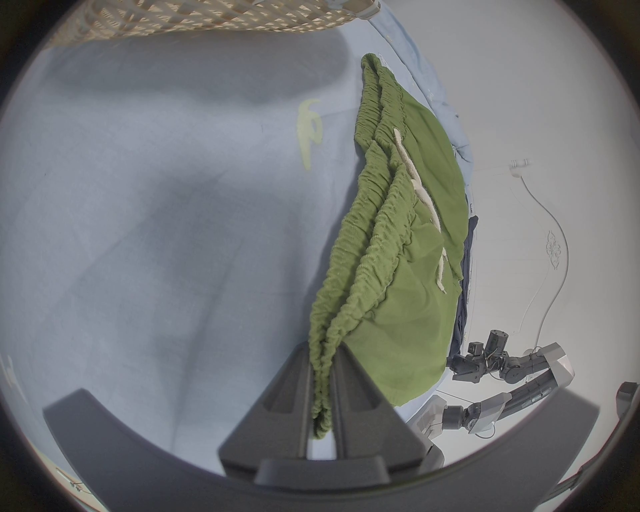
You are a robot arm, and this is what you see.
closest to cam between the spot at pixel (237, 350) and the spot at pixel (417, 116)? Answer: spot at pixel (237, 350)
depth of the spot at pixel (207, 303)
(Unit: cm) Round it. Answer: 6
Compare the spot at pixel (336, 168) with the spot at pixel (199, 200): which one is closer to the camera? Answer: spot at pixel (199, 200)
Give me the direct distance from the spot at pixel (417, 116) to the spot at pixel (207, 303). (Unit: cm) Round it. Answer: 25
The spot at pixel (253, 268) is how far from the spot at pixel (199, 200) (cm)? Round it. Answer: 4
